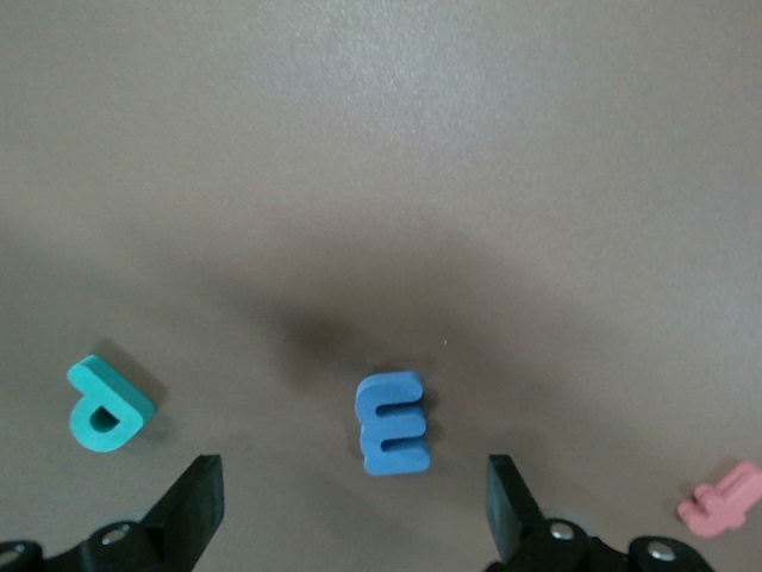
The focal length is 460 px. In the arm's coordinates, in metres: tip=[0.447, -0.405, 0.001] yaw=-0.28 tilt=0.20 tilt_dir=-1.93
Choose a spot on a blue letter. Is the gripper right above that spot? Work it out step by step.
Blue letter: at (391, 422)
Where the gripper would land: (357, 448)
Gap right in the picture ≈ 0.013 m
Gap up in the picture ≈ 0.014 m
Picture right, in the arm's axes = (cos(yaw), sin(yaw)) = (cos(-0.28), sin(-0.28)) = (0.961, -0.276)
Picture up, in the arm's axes = (-sin(yaw), cos(yaw)) = (0.276, 0.961)
Move = gap right * picture right + gap up * picture up = 0.013 * (0.961, -0.276) + 0.014 * (0.276, 0.961) = (0.016, 0.010) m
New position = tip + move = (0.447, -0.405) + (0.016, 0.010) = (0.463, -0.395) m
Length of the move = sqrt(0.016^2 + 0.010^2) = 0.019 m
Lined up (within 0.02 m)? 0.019 < 0.02, so yes
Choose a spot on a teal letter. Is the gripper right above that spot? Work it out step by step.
Teal letter: at (106, 405)
Where the gripper would land: (357, 448)
Gap right in the picture ≈ -0.089 m
Gap up in the picture ≈ 0.023 m
Picture right, in the arm's axes = (cos(yaw), sin(yaw)) = (cos(-0.28), sin(-0.28)) = (0.961, -0.276)
Picture up, in the arm's axes = (-sin(yaw), cos(yaw)) = (0.276, 0.961)
Move = gap right * picture right + gap up * picture up = -0.089 * (0.961, -0.276) + 0.023 * (0.276, 0.961) = (-0.079, 0.047) m
New position = tip + move = (0.447, -0.405) + (-0.079, 0.047) = (0.368, -0.358) m
Length of the move = sqrt((-0.079)^2 + 0.047^2) = 0.092 m
Lined up (within 0.02 m)? 0.092 >= 0.02, so no
